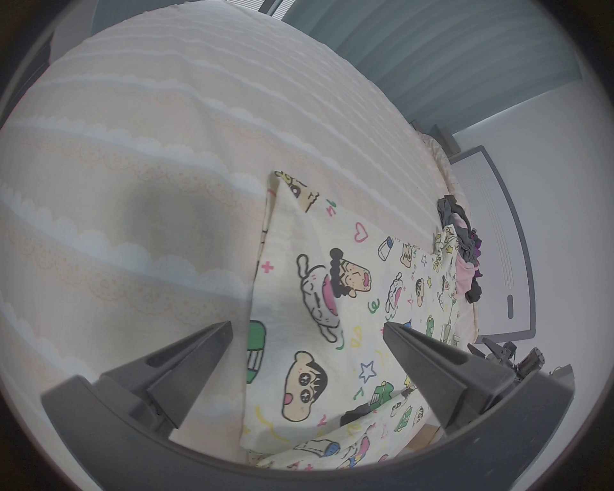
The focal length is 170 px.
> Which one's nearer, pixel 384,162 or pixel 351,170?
pixel 351,170
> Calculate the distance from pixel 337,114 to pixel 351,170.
approx. 0.138 metres
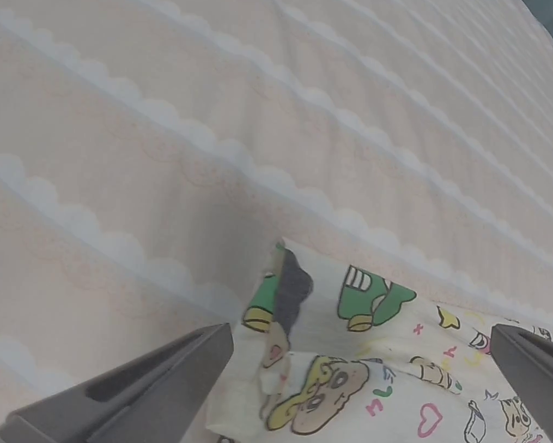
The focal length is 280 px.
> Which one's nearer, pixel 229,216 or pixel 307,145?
pixel 229,216
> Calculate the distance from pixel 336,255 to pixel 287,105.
approx. 0.112 metres
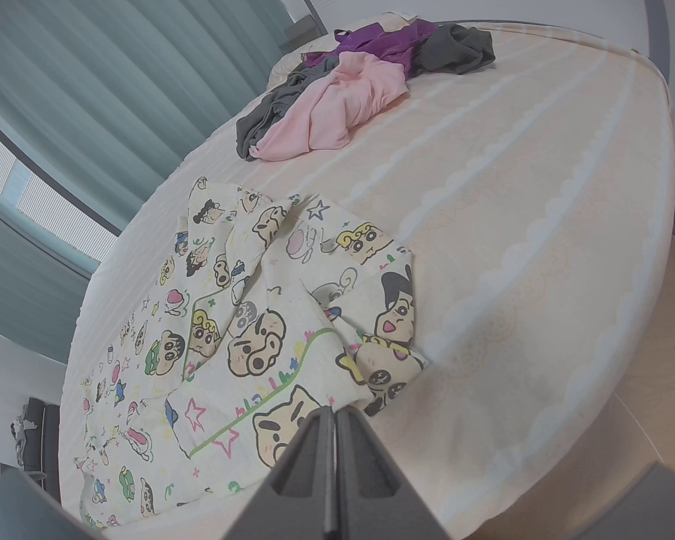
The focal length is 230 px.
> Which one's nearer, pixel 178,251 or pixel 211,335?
pixel 211,335
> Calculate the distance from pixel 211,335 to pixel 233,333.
approx. 0.026 metres
